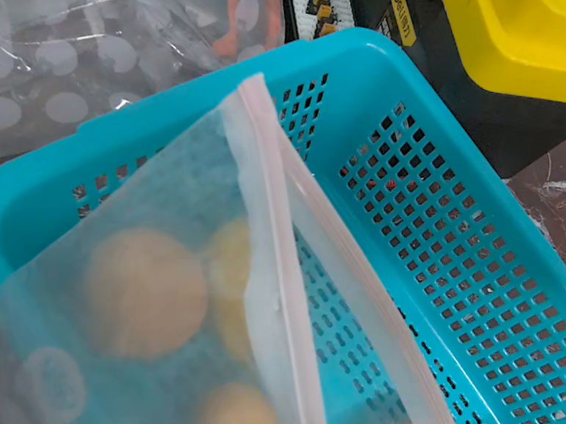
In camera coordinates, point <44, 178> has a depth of 9 inches.
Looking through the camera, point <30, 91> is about 14 inches away.
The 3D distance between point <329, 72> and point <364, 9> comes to 7 inches.
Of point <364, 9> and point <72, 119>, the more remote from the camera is point <364, 9>.
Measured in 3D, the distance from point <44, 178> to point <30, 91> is 6 inches.
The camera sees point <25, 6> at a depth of 15 inches.
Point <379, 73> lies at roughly 13 inches from the camera.
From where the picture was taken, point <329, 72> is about 12 inches away.
